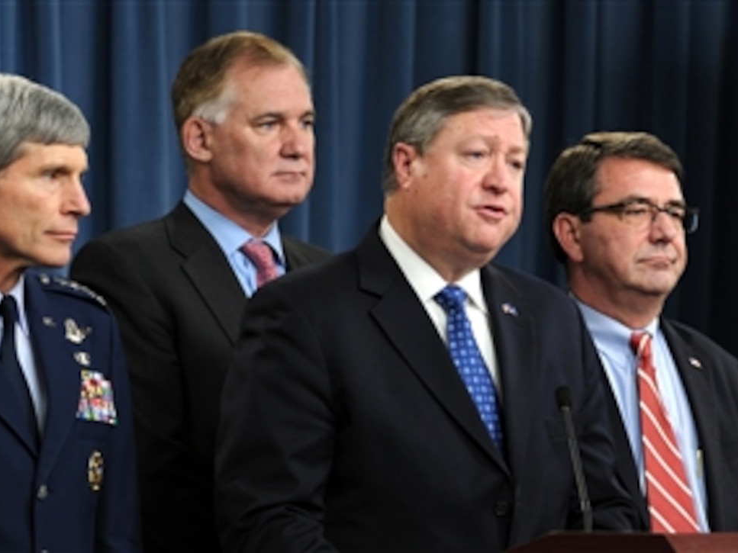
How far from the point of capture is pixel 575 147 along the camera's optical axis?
8.32m

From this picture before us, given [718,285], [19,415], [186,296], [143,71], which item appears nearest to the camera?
[19,415]

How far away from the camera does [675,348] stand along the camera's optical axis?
7.75 metres

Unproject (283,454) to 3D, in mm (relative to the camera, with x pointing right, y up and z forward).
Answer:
(-140, -292, 5671)

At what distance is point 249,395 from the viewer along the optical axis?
5812 millimetres

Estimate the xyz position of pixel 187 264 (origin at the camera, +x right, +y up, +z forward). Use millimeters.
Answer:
(-358, 24, 6839)

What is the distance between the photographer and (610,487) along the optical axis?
6.43 meters

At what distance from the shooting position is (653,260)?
7.82 meters

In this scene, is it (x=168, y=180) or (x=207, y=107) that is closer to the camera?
(x=207, y=107)

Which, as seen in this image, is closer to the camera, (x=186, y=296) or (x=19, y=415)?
(x=19, y=415)

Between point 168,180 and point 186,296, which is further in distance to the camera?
point 168,180

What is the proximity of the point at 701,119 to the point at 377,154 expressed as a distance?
4.28 feet

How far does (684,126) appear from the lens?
10847 millimetres

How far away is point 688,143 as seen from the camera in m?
10.9

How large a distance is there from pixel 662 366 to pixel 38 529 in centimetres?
255

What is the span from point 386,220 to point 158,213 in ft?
9.53

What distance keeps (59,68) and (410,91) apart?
150cm

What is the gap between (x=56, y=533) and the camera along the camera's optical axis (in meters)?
5.57

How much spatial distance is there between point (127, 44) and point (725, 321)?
259 cm

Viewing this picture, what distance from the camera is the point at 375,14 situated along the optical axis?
1021 centimetres

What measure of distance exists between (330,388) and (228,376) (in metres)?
0.24

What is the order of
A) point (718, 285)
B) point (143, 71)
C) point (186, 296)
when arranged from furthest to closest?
point (718, 285) > point (143, 71) > point (186, 296)

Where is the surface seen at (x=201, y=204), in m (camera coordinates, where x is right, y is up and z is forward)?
(-0.35, 0.15, 7.20)
